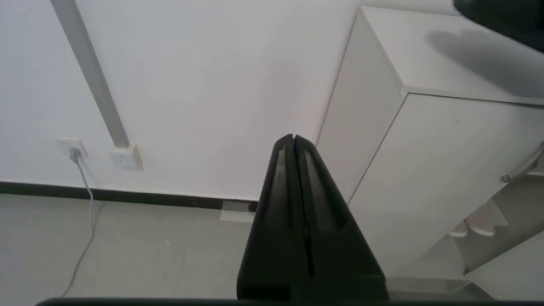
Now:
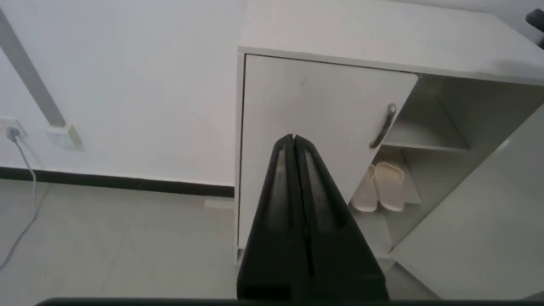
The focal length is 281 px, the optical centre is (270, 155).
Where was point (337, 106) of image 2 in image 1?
[483, 142]
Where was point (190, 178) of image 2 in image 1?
[248, 196]
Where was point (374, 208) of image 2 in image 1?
[465, 233]
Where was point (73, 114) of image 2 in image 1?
[139, 135]
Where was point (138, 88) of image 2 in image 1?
[211, 109]
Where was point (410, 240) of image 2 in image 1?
[496, 263]
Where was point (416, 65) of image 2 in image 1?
out of view
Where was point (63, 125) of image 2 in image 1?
[127, 146]
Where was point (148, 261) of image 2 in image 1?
[211, 283]
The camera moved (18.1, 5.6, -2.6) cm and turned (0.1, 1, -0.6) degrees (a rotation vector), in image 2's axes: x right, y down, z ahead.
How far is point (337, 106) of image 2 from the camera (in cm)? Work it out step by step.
In image 1: (483, 142)
Lens distortion: small
Without the rotation = (483, 142) rotated by (-0.1, -1, 0.6) degrees = (475, 145)
Disparity in x = 475 - 337 = 138 px
Pixels from centre = 475 - 270 = 205 px
Depth = (focal length · move right - pixels from centre · move ahead) / disparity = (281 · 18.1 - 205 · (-2.6)) / 138 = (5086.1 - (-533)) / 138 = 5619.1 / 138 = 40.7 cm
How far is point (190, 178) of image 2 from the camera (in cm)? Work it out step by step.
In image 1: (248, 196)
Lens distortion: small
Without the rotation = (248, 196) rotated by (-0.1, -1, 0.6) degrees = (243, 196)
Disparity in x = 243 - 190 = 53 px
Pixels from centre = 243 - 270 = -27 px
Depth = (focal length · move right - pixels from centre · move ahead) / disparity = (281 · 18.1 - (-27) · (-2.6)) / 53 = (5086.1 - 70.2) / 53 = 5015.9 / 53 = 94.6 cm
